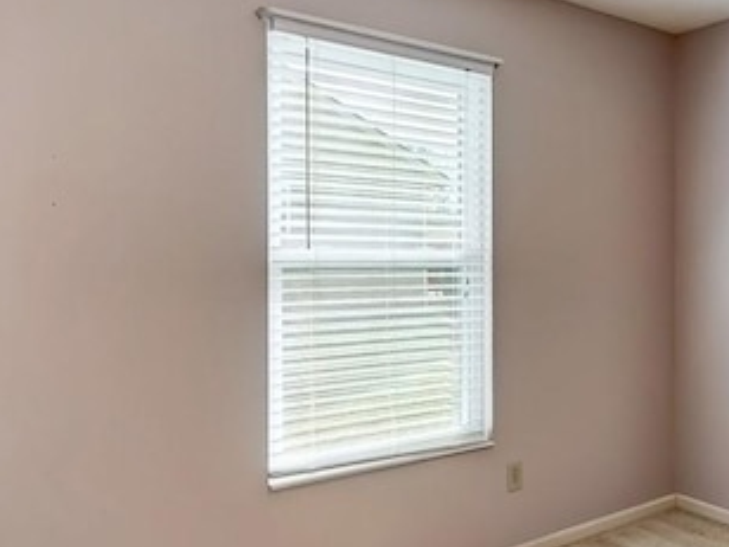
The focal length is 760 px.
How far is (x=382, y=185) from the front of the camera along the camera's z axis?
279 cm

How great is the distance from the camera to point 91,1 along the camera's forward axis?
7.59ft

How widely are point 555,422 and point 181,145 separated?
77.0 inches

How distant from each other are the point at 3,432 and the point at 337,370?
1004 millimetres

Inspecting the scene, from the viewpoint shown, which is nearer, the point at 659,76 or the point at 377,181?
the point at 377,181

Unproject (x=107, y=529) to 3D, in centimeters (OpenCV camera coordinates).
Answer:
(-72, 74, 236)

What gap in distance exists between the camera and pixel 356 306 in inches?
109

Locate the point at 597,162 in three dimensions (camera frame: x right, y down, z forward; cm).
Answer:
(109, -52, 339)

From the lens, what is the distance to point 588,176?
3.36 meters

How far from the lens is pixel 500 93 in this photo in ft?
10.1

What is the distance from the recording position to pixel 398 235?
284cm

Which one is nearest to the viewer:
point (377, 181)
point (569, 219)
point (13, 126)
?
point (13, 126)

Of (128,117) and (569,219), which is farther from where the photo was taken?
(569,219)

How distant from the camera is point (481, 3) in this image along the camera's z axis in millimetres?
3036

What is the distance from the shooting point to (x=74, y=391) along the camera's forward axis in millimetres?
2309

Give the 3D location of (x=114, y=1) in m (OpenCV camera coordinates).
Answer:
(-0.71, -0.80, 2.35)

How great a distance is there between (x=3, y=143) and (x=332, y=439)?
1371 millimetres

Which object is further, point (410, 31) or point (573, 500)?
point (573, 500)

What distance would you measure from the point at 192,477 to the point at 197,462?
0.14 ft

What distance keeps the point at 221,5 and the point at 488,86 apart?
1.10 meters

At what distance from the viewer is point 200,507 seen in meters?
2.49

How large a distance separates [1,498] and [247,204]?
41.8 inches

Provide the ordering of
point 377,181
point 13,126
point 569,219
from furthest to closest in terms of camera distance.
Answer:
point 569,219
point 377,181
point 13,126
